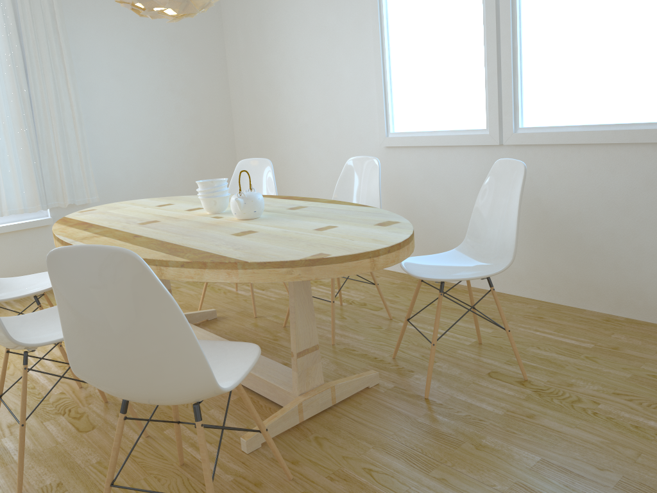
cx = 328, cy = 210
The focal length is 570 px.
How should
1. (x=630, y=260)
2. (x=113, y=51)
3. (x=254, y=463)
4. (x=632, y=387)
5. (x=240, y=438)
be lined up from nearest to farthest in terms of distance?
(x=254, y=463), (x=240, y=438), (x=632, y=387), (x=630, y=260), (x=113, y=51)

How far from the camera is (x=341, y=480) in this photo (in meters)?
1.80

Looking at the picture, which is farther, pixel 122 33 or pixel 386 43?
pixel 122 33

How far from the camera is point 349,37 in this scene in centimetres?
402

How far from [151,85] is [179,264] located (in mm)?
3343

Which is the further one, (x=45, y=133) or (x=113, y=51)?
(x=113, y=51)

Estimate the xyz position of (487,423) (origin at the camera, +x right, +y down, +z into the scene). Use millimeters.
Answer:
(577, 772, 2055)

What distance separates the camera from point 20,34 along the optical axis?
13.2 feet

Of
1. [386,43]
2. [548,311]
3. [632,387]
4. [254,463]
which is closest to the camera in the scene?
[254,463]

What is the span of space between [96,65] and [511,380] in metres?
3.78

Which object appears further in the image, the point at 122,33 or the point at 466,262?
the point at 122,33

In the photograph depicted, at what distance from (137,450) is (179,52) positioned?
3.66 metres

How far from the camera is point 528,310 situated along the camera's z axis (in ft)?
10.3

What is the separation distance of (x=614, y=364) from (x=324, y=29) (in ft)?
9.68

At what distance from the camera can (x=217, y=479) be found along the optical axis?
6.08ft

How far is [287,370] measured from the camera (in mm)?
2397

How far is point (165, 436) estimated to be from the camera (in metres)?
2.14

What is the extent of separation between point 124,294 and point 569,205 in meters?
2.50

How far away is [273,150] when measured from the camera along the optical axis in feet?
16.1

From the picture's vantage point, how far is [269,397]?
2.33 meters

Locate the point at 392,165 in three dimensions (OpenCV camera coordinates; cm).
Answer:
(45, -31, 393)

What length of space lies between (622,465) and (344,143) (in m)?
2.91

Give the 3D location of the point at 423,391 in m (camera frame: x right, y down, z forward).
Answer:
(0.39, 0.74, 2.32)
